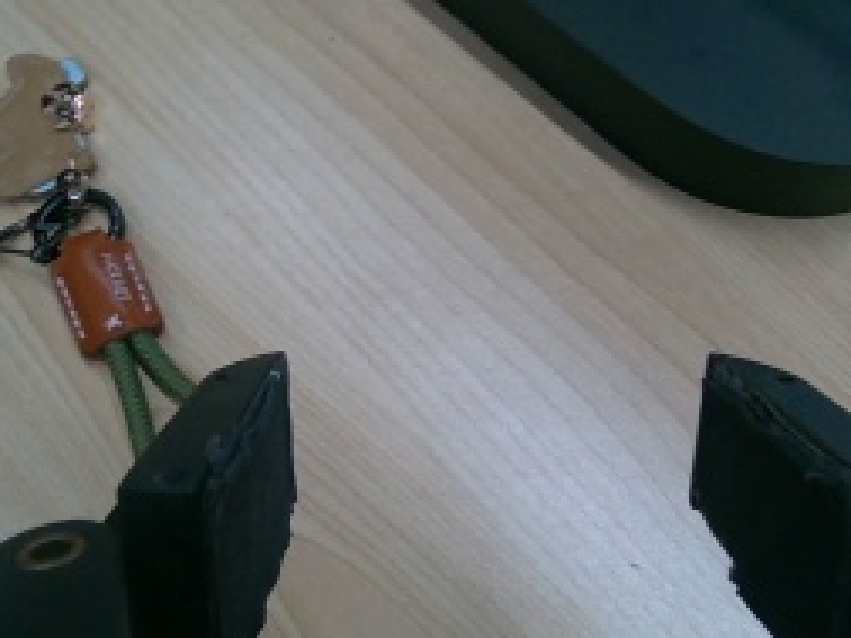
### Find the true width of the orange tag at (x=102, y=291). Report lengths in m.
0.024 m

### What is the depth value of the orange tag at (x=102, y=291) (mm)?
214 mm

